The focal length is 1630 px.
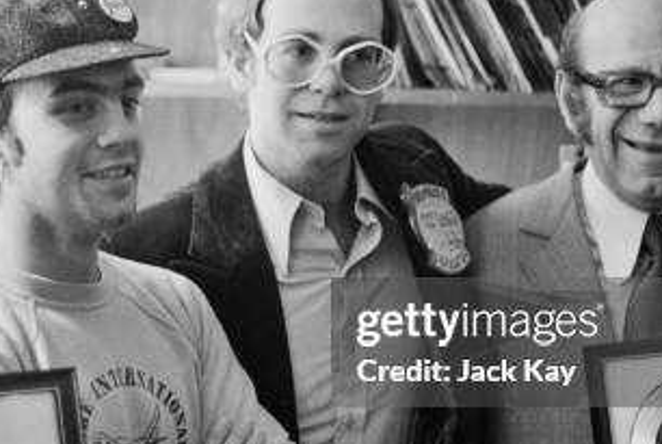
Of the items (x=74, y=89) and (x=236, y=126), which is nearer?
(x=74, y=89)

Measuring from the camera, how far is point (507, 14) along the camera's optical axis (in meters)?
2.26

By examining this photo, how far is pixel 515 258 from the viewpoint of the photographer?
181 centimetres

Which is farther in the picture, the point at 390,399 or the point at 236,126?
the point at 236,126

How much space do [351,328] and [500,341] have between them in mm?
168

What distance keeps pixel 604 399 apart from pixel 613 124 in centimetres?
29

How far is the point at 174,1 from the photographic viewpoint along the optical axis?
2132mm

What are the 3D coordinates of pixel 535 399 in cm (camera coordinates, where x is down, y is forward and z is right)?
(19, 177, 22)

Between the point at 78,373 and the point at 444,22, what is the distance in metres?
0.94

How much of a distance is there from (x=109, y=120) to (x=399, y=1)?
0.85 metres

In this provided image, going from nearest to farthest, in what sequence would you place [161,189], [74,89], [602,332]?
[74,89], [602,332], [161,189]

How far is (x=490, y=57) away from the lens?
226 centimetres

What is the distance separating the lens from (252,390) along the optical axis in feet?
5.42

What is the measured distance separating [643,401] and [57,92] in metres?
0.69

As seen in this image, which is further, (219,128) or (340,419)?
(219,128)

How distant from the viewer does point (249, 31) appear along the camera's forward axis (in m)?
1.69

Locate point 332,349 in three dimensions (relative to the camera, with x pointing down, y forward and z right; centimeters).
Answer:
(14, 174, 0)

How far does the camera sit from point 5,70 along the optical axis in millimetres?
1481

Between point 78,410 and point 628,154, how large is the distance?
69 cm

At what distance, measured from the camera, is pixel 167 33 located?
7.02 feet

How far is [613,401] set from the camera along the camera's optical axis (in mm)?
1719

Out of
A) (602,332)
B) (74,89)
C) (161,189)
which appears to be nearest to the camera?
(74,89)

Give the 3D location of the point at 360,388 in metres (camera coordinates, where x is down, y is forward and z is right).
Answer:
(0.18, 1.74, 0.03)
